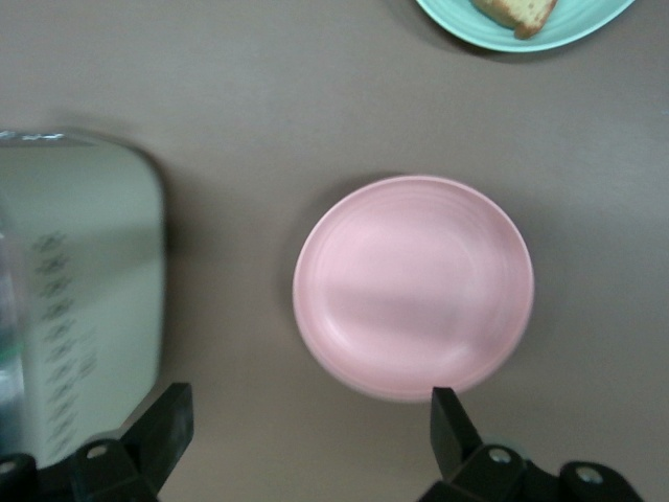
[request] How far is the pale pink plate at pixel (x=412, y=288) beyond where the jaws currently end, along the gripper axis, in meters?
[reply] 0.199
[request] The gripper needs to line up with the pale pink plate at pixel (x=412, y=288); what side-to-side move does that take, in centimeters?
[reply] right by 7.6
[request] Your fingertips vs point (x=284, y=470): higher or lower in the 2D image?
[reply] higher
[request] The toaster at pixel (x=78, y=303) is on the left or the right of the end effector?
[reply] left
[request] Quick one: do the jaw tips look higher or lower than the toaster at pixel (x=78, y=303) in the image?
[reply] lower
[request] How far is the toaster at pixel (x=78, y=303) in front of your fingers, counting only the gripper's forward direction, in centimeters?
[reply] 8.0
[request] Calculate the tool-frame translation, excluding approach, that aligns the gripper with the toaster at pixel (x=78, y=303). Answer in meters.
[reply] left by 0.146, then up by 0.026
